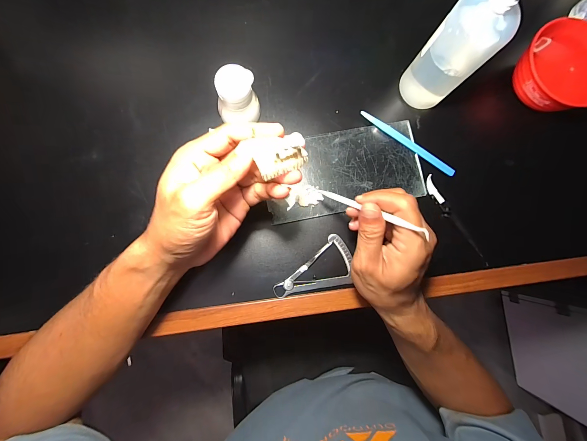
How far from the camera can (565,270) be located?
335 mm

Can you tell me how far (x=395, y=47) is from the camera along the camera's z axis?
357mm

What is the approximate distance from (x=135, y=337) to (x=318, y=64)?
1.244ft

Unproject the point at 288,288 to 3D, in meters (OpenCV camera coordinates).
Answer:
(-0.006, 0.081, 0.314)

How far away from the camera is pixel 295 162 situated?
0.648 feet

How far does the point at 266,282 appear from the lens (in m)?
0.31

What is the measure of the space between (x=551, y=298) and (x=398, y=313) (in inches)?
37.39

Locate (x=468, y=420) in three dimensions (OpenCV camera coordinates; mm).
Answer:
(201, 230, 304)

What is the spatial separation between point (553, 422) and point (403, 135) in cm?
144.2

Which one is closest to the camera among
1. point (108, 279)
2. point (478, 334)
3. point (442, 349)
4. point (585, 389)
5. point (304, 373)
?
point (108, 279)

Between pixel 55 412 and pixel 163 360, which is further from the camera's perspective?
pixel 163 360

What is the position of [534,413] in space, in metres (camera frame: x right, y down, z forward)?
(0.906, 0.728, 0.999)

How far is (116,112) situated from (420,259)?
0.38 meters

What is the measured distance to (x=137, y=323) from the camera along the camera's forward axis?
0.800 feet

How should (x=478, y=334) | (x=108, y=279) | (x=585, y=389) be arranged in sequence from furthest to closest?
(x=478, y=334)
(x=585, y=389)
(x=108, y=279)

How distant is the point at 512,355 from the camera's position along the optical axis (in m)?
1.06

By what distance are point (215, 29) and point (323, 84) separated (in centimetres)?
16.0

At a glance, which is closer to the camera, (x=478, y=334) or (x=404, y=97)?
(x=404, y=97)

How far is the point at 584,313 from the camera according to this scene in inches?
30.79

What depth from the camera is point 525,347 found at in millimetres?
994

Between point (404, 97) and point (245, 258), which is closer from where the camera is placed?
point (245, 258)

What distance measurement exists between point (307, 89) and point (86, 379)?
0.39m

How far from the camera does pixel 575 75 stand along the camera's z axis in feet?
1.10
